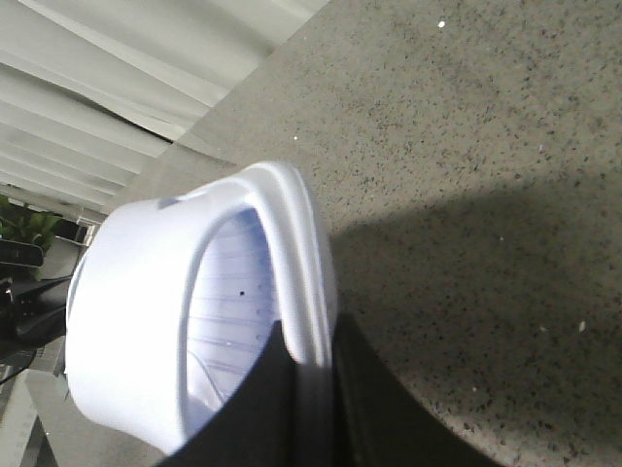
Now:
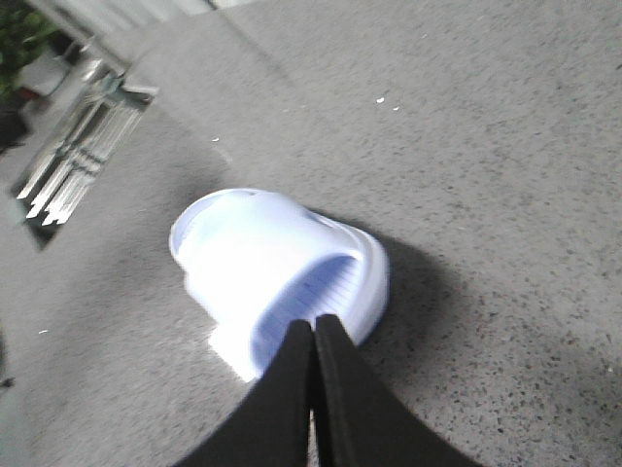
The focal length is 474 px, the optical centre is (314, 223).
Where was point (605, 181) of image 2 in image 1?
[453, 103]
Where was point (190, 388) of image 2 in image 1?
hidden
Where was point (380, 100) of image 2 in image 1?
[294, 139]
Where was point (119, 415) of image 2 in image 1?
out of view
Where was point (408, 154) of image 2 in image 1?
[322, 166]
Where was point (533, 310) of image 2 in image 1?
[433, 229]
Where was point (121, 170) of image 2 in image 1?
hidden
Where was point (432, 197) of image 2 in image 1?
[345, 187]
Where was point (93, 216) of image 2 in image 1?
hidden
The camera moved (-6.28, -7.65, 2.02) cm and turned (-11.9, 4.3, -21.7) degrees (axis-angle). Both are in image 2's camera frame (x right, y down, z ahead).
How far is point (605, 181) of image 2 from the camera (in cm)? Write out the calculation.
Same point in image 1: (453, 103)
Lens distortion: small
Without the rotation = (453, 103) rotated by (11.9, -4.3, 21.7) degrees = (478, 55)
Disparity in x = 478 - 605 = -127 px
Pixels from centre = 478 - 314 = 164 px
Depth = (focal length × move right - pixels from centre × move ahead) / disparity = (474 × (-6.28) - 164 × 2.02) / (-127) = (-2976.72 - 331.28) / (-127) = -3308 / (-127) = 26.0 cm
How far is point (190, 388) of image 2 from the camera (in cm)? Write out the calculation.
Same point in image 1: hidden, so can't triangulate
Estimated depth ≈ 39.0 cm
